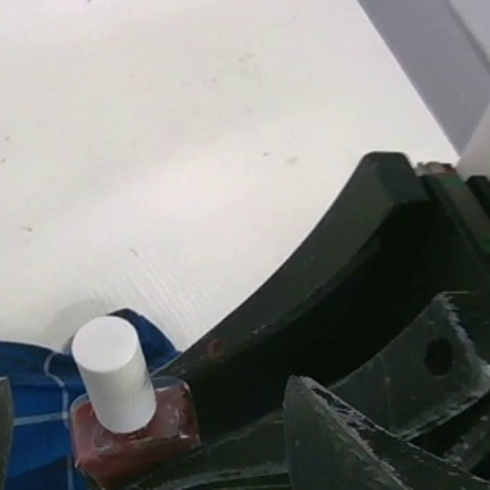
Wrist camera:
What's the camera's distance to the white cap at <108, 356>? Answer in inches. It's 6.2 in away.
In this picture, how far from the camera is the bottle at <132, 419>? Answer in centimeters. About 17.6 cm from the camera.
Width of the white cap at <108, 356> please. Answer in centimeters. The white cap at <108, 356>: about 1.6 cm.
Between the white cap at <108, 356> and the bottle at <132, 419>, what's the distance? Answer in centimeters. They're about 2.5 cm apart.
